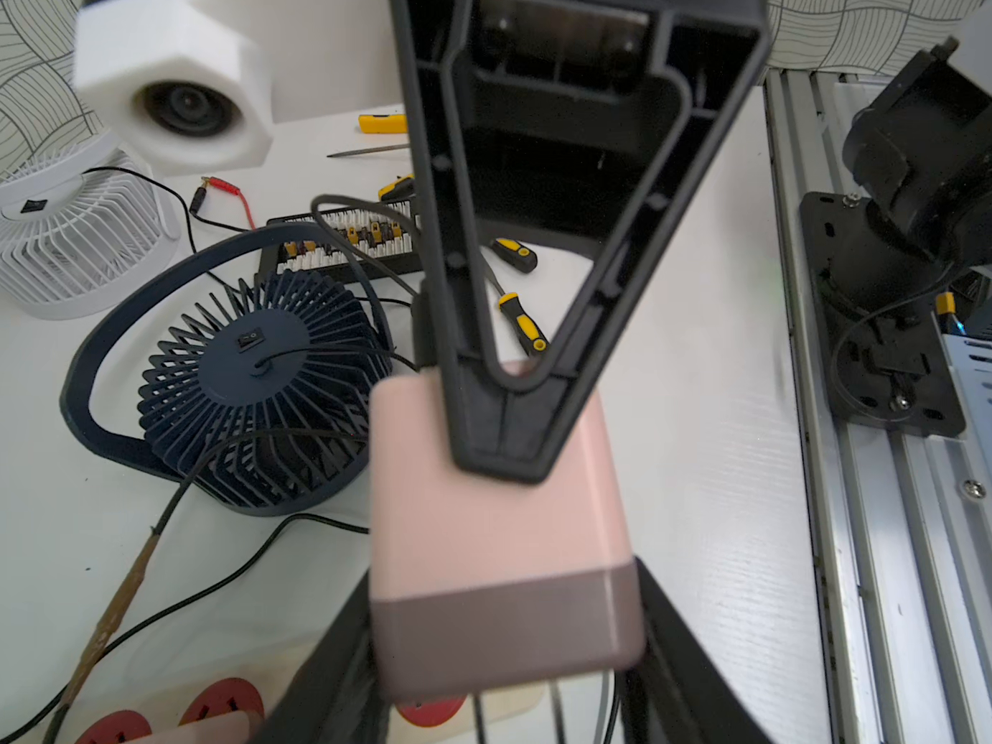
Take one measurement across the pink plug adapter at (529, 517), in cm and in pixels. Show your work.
Real span: about 4.1 cm
Endpoints: (372, 543), (621, 503)
Span in the image = sqrt((621 - 372)^2 + (543 - 503)^2) = 252 px
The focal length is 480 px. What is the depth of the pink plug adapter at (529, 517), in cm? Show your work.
Depth = focal length * real span / span in the image = 480 * 4.1 / 252 = 7.8 cm
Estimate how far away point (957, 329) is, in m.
0.323
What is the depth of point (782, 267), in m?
0.378
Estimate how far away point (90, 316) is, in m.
0.382
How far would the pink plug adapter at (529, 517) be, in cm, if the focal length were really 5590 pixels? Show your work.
Depth = focal length * real span / span in the image = 5590 * 4.1 / 252 = 90.9 cm
